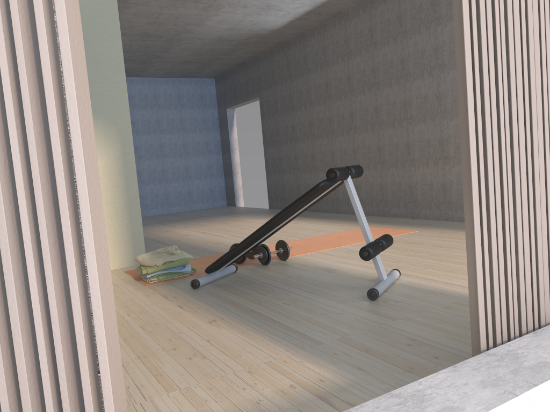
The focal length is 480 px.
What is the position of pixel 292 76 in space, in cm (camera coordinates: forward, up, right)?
(765, 208, 29)

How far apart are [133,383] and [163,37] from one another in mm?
6026

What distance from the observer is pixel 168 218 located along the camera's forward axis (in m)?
8.67

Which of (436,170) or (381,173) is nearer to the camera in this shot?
(436,170)

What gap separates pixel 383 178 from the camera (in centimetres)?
613

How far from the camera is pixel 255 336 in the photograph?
2.24m

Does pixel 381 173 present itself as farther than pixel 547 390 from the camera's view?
Yes

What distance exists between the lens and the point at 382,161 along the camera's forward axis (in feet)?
20.1

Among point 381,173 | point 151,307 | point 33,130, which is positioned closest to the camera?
point 33,130

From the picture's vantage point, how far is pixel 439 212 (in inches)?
214

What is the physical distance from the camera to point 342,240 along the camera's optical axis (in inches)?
185

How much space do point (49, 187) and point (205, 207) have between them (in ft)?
31.4

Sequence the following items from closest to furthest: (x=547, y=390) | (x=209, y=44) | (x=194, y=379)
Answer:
(x=547, y=390)
(x=194, y=379)
(x=209, y=44)

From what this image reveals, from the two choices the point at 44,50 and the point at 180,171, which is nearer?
the point at 44,50

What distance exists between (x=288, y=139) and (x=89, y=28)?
4348 millimetres

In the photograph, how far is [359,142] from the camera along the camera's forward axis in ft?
21.2

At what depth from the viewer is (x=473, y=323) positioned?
4.27 ft

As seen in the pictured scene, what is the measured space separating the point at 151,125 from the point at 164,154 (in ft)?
2.07

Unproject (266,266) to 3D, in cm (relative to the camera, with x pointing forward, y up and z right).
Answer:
(379, -48, -7)

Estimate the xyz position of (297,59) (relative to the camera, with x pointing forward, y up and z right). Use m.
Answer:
(7.49, 2.30, 0.35)

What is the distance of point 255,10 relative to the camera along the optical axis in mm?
6040

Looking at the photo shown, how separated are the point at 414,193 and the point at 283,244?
2.44m

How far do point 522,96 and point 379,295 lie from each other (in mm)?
1568
